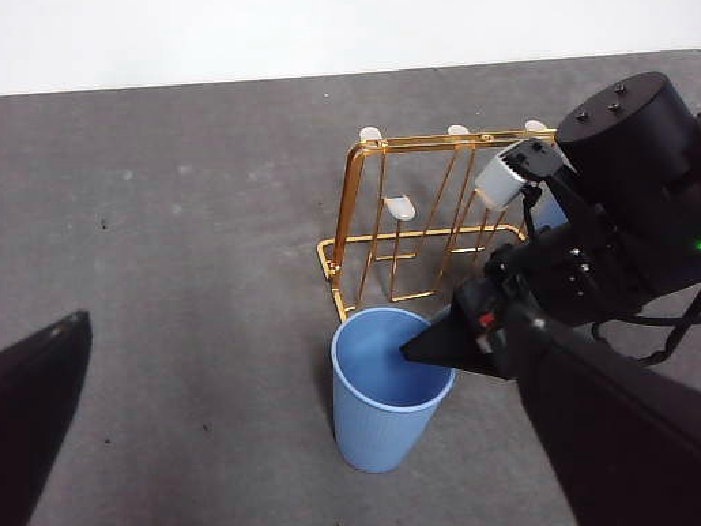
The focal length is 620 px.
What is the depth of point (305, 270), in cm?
62.3
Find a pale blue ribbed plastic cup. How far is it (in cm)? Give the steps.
Location: (400, 384)
Edge pixels: (390, 308), (396, 464)
Apparent size = sqrt((396 - 390)^2 + (464 - 308)^2) = 156 px
Physical size: about 11.4 cm
Distance = focal length * physical size / apparent size = 620 * 11.4 / 156 = 45.3 cm
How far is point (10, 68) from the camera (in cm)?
80.6
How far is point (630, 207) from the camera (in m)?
0.325
